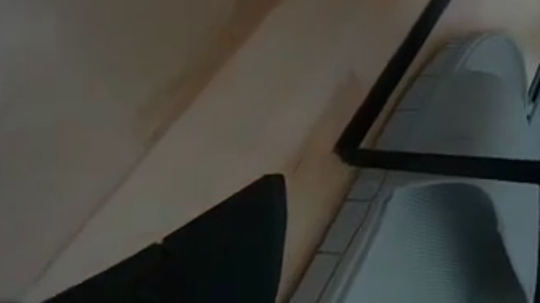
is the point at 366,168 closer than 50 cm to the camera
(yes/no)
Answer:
yes
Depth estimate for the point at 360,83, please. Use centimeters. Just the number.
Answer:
24.2
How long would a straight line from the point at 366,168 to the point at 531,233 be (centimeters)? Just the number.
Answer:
8.5
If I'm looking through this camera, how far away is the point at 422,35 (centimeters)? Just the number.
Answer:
27.1
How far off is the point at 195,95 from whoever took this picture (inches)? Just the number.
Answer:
7.3
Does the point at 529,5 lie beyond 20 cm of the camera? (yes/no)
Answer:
yes
